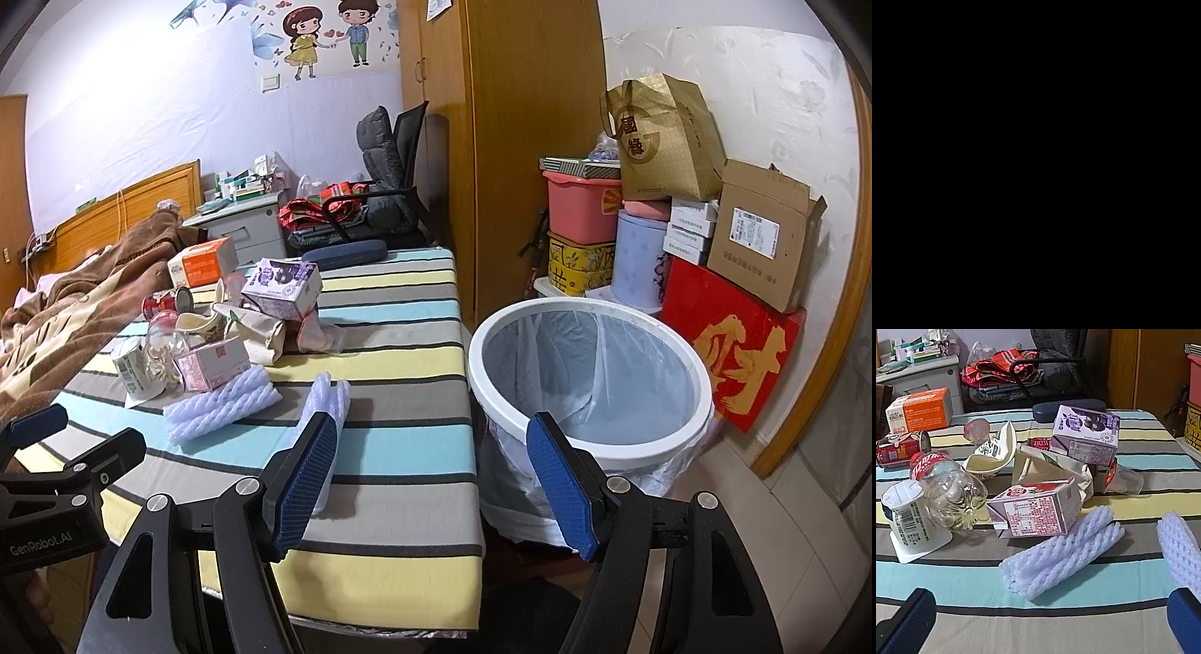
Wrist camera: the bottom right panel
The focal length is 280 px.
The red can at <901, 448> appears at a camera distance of 360mm.
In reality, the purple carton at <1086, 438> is 68mm wide.
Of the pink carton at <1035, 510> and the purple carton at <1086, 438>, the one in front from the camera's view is the pink carton.
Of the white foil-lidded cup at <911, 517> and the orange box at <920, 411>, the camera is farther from the orange box.
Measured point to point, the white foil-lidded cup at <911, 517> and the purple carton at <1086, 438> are 185mm apart.
